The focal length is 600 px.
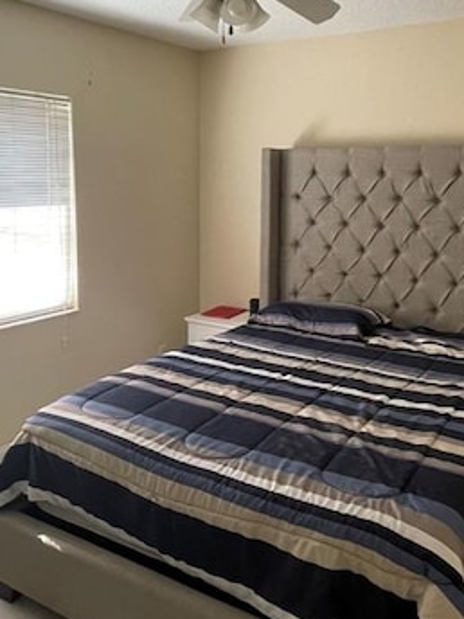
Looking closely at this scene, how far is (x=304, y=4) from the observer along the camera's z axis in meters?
2.09

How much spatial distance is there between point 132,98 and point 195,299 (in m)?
1.56

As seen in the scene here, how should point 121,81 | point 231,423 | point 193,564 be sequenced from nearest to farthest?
point 193,564 → point 231,423 → point 121,81

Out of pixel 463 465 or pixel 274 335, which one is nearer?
pixel 463 465

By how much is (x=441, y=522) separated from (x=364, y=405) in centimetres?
74

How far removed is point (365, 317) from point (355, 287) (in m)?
0.32

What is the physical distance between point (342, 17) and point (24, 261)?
2.22m

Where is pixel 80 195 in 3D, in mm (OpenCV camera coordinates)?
(-900, -703, 3496)

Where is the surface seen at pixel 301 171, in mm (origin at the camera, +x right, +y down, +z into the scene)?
(431, -888, 3682)

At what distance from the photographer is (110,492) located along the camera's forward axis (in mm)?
1994

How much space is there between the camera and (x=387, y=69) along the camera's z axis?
345cm

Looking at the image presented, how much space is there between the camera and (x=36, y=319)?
3.40m

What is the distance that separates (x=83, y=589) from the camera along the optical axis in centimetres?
207

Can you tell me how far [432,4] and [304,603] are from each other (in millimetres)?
2782

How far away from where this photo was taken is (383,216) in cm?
344

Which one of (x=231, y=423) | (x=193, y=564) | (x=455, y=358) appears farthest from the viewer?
(x=455, y=358)

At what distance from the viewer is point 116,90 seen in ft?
11.6

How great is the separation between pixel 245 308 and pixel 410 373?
168 cm

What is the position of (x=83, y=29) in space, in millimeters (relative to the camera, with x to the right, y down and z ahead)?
(-854, -1626, 3288)

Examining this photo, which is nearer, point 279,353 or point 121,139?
point 279,353

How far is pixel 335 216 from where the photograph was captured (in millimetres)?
3587

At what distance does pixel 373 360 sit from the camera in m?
2.92

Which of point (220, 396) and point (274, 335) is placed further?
point (274, 335)
